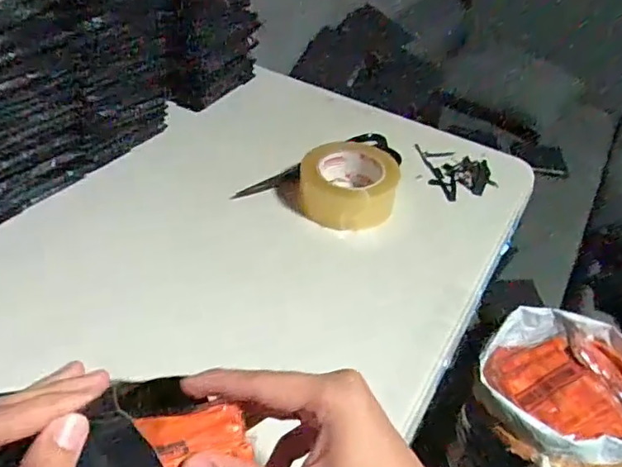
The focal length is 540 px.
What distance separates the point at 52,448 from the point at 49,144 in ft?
1.516

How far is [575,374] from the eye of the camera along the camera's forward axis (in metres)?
0.774

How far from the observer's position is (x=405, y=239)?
629 millimetres

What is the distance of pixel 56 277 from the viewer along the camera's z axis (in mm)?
553

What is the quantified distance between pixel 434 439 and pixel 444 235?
424mm

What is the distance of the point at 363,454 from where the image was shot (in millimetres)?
262

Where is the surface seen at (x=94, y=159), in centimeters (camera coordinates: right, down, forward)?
(-26.6, -9.0, 66.3)

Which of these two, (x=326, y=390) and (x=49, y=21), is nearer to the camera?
(x=326, y=390)

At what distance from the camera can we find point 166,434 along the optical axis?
0.930 feet

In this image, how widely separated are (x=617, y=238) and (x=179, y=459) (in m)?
1.331

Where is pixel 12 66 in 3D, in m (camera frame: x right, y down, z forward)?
(-0.294, -0.164, 0.532)

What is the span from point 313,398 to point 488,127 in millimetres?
1344

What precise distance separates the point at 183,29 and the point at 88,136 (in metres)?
0.192

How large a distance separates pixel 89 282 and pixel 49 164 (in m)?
0.159

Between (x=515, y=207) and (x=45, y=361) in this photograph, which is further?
(x=515, y=207)

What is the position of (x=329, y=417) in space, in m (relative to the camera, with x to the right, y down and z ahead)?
(0.010, 0.091, 0.265)

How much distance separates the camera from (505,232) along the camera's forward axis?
0.660 meters

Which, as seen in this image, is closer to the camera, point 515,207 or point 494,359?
point 515,207

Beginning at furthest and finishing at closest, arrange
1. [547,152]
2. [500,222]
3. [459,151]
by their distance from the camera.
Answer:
1. [547,152]
2. [459,151]
3. [500,222]

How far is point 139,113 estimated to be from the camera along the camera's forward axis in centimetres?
70.1

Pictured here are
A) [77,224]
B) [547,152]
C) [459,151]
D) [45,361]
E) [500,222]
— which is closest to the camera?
[45,361]

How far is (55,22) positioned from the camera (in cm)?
55.4

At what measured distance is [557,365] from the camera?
781mm
